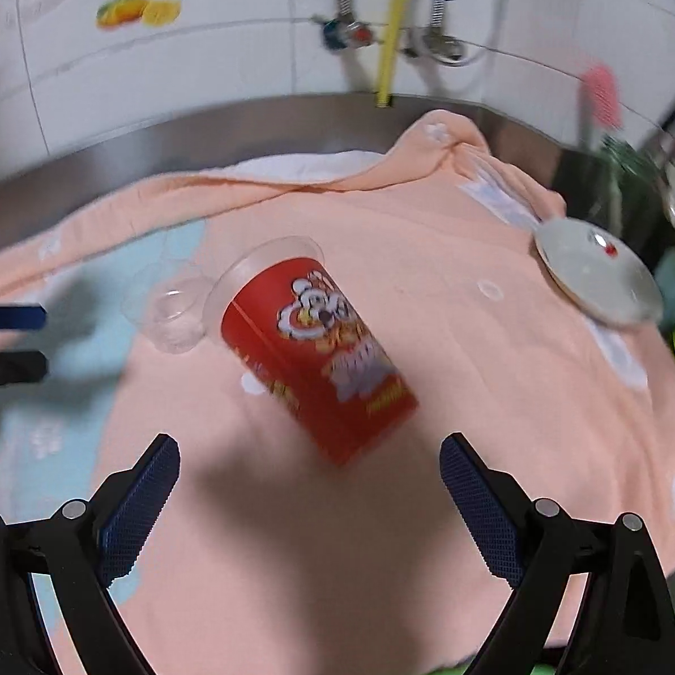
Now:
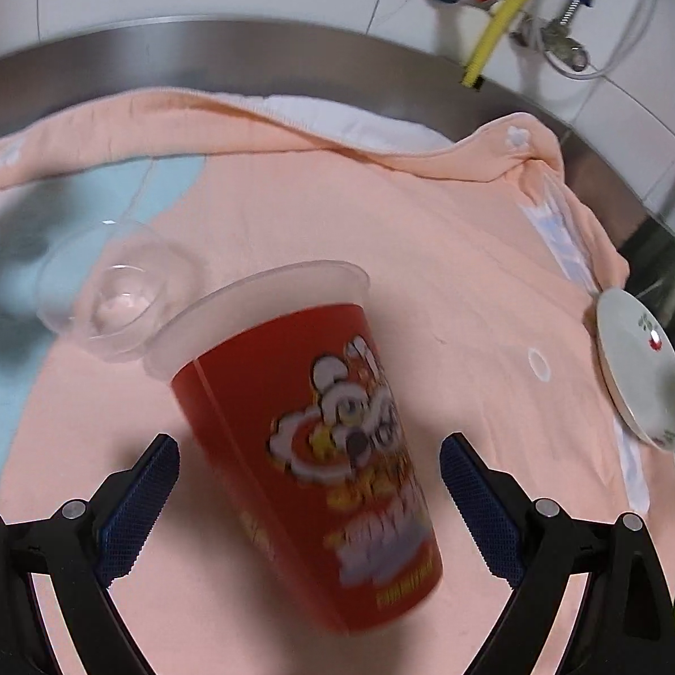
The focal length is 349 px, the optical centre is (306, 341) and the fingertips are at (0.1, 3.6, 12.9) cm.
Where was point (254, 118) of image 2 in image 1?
[231, 182]
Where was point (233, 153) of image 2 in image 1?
[224, 212]
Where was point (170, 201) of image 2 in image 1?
[190, 252]
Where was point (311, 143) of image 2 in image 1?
[277, 190]
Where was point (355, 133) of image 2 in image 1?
[307, 173]
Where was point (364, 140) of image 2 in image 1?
[314, 175]
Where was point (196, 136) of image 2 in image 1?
[194, 205]
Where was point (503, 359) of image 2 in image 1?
[459, 293]
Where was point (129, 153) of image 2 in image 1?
[148, 227]
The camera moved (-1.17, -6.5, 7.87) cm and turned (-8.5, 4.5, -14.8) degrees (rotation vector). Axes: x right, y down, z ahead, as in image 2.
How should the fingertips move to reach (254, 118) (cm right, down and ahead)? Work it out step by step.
Same point in image 1: (231, 182)
Lens distortion: too large to triangulate
Depth ≈ 25.0 cm
Right of the camera ≈ -4.4 cm
Down from the camera ≈ -19.0 cm
Offset = (right, down, depth) - fingertips = (-4.4, -19.0, 25.0) - (0.1, 3.6, 12.9) = (-4.5, -22.6, 12.1) cm
Would the fingertips close on that exact spot? no
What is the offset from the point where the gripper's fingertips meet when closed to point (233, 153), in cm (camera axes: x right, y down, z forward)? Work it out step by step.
Same point in image 1: (224, 212)
Lens distortion: too large to triangulate
Depth ≈ 26.2 cm
Right of the camera ≈ -6.2 cm
Down from the camera ≈ -16.0 cm
Offset = (right, down, depth) - fingertips = (-6.2, -16.0, 26.2) - (0.1, 3.6, 12.9) = (-6.3, -19.6, 13.3) cm
Would the fingertips close on that exact spot? no
